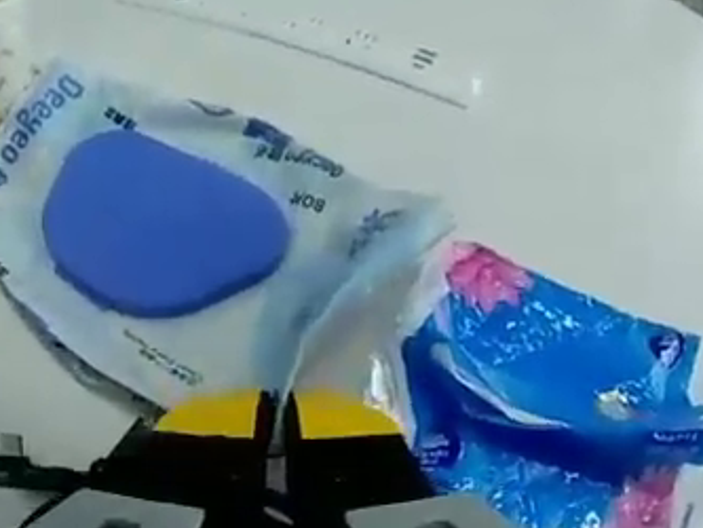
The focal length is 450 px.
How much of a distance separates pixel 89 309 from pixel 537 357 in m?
0.163

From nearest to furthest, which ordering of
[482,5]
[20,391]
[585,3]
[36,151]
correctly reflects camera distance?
[20,391], [36,151], [482,5], [585,3]

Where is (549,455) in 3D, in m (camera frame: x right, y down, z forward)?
(0.070, 0.067, 0.133)

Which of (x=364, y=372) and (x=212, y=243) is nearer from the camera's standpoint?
(x=364, y=372)

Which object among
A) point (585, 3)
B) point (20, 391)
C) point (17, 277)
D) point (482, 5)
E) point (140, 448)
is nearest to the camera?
point (140, 448)

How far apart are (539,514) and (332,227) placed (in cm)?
12.9

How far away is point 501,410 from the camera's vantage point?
0.455 feet

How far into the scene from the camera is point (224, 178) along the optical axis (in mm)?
169

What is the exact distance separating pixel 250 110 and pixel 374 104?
6.6cm

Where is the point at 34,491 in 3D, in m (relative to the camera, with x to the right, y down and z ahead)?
(-0.093, 0.079, 0.102)

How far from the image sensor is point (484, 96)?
24.3cm

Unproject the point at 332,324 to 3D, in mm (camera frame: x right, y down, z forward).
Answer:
(-5, 18, 132)

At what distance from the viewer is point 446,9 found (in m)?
0.312

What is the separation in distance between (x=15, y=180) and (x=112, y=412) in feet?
0.410

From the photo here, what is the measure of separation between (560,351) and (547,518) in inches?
2.48

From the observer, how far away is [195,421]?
0.089 m

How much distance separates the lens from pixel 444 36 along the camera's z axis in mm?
282

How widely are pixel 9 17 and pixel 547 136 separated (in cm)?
28.6

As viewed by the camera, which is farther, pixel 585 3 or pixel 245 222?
pixel 585 3

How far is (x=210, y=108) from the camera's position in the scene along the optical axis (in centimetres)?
19.4

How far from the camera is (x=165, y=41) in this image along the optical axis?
0.245 metres

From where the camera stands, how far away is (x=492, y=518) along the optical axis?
2.51 inches
